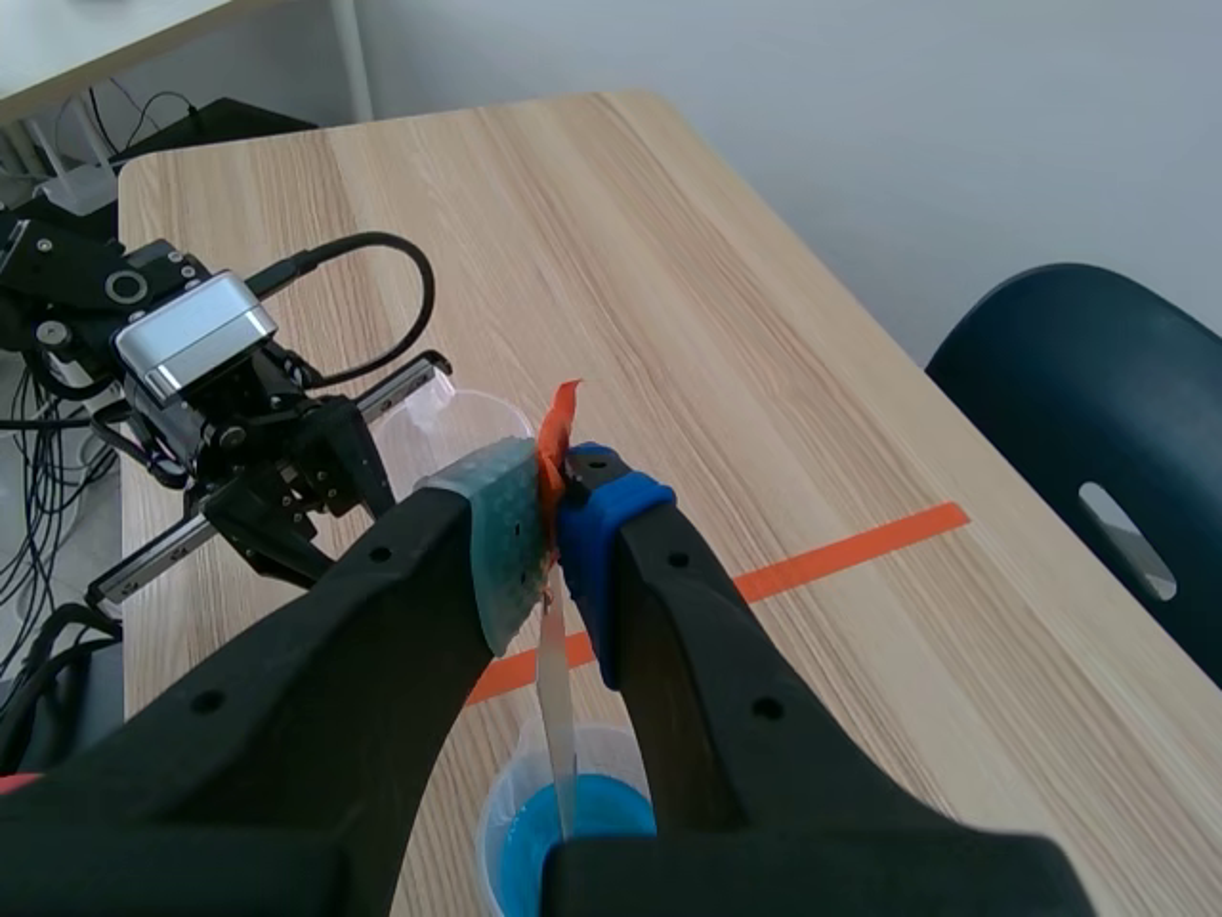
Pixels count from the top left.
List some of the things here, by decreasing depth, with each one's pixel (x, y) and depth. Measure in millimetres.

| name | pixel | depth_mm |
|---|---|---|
| dark blue chair | [1077, 375] | 593 |
| clear plastic cup | [438, 425] | 465 |
| orange tape strip | [512, 673] | 432 |
| clear plastic cup | [602, 749] | 406 |
| blue liquid | [606, 807] | 359 |

